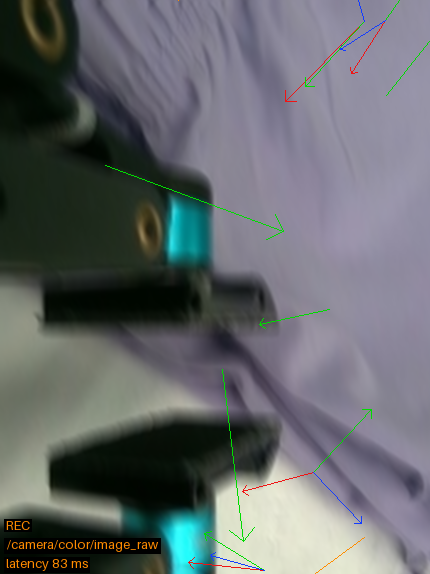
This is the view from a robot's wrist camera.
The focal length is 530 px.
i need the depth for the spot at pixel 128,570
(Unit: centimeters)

6.5 centimeters

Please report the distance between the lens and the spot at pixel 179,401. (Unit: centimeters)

12.4 centimeters

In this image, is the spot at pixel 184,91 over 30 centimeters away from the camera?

No

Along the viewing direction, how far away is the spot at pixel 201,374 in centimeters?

12.5 centimeters

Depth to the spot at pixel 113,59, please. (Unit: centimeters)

11.0 centimeters

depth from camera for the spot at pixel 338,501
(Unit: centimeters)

14.6 centimeters

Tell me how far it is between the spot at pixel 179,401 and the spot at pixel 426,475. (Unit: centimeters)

6.0 centimeters

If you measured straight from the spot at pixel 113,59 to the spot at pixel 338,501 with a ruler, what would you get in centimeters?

12.5 centimeters

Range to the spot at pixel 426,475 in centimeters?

12.2 centimeters

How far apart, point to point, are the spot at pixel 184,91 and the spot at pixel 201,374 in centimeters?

6.4 centimeters

